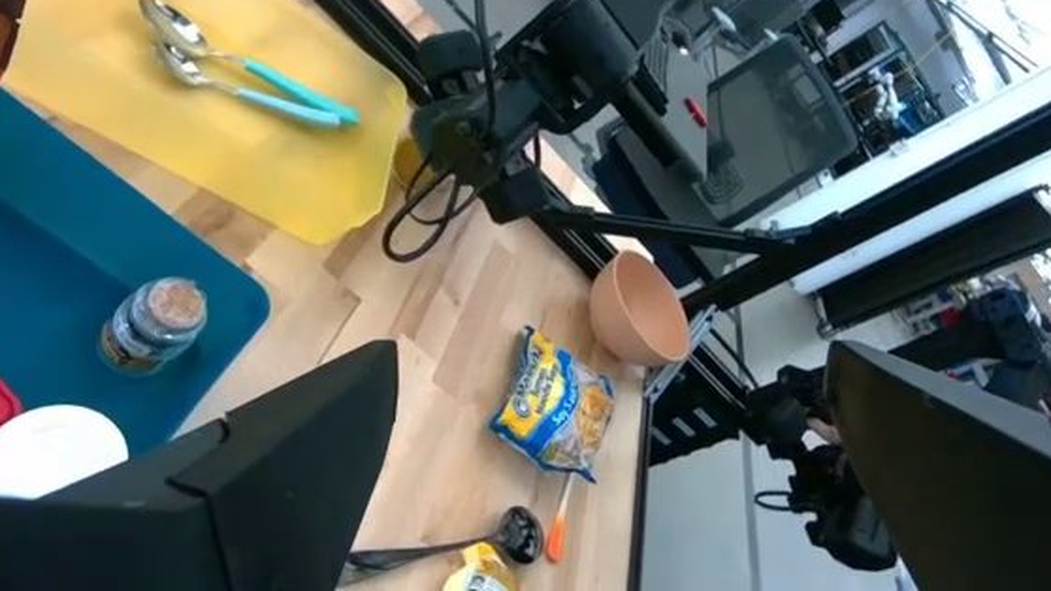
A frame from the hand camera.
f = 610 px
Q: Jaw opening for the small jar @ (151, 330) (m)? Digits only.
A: 0.039
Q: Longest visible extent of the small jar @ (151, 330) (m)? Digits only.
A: 0.066
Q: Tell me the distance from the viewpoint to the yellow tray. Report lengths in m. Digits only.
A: 0.519
